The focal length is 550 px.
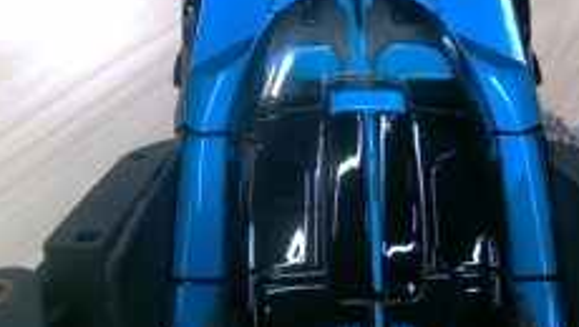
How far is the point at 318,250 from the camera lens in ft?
0.235

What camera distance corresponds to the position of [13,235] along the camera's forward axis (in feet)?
0.683

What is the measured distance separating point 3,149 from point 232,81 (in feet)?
0.580

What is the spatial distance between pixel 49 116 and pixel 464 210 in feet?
0.674

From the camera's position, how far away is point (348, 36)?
0.292 ft

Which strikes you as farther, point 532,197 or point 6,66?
point 6,66

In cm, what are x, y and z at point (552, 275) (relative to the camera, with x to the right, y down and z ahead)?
(3.7, 1.6, 7.6)

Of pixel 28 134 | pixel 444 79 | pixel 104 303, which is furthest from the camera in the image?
pixel 28 134

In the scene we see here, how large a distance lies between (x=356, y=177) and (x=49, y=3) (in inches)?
9.69

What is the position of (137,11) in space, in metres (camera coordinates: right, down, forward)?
(-0.075, -0.075, 0.267)

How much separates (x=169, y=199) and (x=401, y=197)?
0.033 metres

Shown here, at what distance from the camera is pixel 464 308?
0.231 ft

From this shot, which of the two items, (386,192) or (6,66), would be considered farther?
(6,66)

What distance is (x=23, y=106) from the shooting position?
23.7 cm

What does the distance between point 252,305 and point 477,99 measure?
0.149 feet

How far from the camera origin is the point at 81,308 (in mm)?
65

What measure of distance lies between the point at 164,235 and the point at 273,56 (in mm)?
33

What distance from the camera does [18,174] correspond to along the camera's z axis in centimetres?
22.1

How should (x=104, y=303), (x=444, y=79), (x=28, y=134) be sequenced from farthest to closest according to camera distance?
(x=28, y=134) > (x=444, y=79) > (x=104, y=303)

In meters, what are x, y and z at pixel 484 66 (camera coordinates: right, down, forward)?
(0.032, -0.016, 0.087)

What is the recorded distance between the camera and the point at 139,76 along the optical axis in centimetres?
24.7

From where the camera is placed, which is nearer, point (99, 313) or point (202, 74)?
point (99, 313)

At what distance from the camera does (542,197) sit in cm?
7.9
